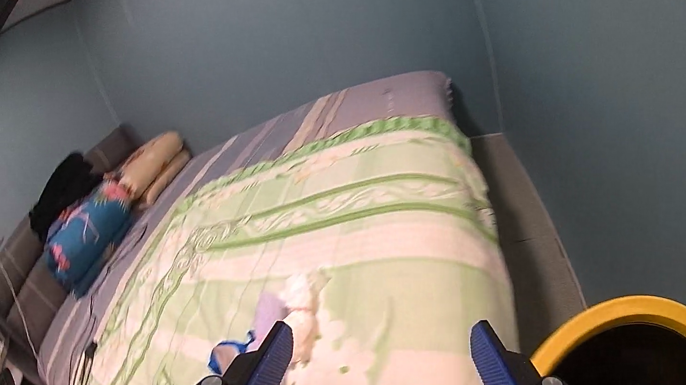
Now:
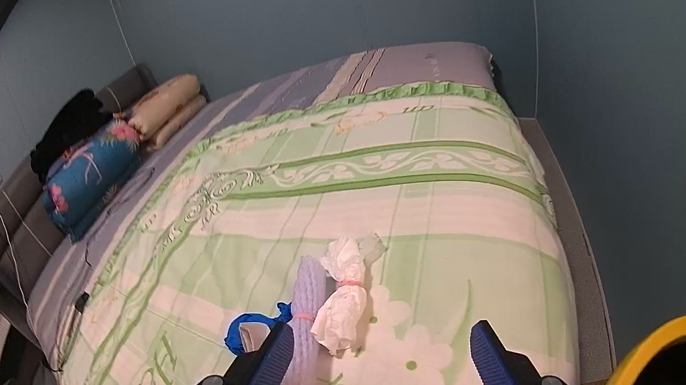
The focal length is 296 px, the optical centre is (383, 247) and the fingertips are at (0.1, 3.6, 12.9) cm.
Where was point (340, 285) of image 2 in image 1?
[290, 311]
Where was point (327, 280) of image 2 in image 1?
[282, 309]
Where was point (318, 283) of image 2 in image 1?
[274, 311]
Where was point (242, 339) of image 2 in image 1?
[217, 360]
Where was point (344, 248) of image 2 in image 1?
[296, 281]
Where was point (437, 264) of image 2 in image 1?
[366, 286]
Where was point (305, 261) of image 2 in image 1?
[264, 295]
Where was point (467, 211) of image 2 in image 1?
[394, 237]
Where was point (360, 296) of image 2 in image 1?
[305, 318]
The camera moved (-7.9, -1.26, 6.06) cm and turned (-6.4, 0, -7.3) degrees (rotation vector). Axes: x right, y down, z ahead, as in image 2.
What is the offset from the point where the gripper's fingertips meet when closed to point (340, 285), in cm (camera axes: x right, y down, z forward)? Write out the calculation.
Match in image 1: (290, 311)
Lens distortion: too large to triangulate
Estimated depth ≈ 29.5 cm
Right of the camera = (x − centre x) × depth ÷ focal length = (340 − 383) × 29.5 ÷ 296 = -4.3 cm
Down from the camera = (y − centre y) × depth ÷ focal length = (285 − 247) × 29.5 ÷ 296 = 3.8 cm
From the fingertips = (right, down, depth) − fingertips = (-4.3, 3.8, 29.5) − (0.1, 3.6, 12.9) = (-4.4, 0.2, 16.6) cm
Between the fingers? no
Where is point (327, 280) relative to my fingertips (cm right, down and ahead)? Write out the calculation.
Match in image 1: (282, 309)
Lens distortion: too large to triangulate
Estimated depth ≈ 31.2 cm
Right of the camera ≈ -6.0 cm
Down from the camera ≈ 3.6 cm
From the fingertips = (right, down, depth) − fingertips = (-6.0, 3.6, 31.2) − (0.1, 3.6, 12.9) = (-6.1, 0.0, 18.3) cm
Between the fingers? no
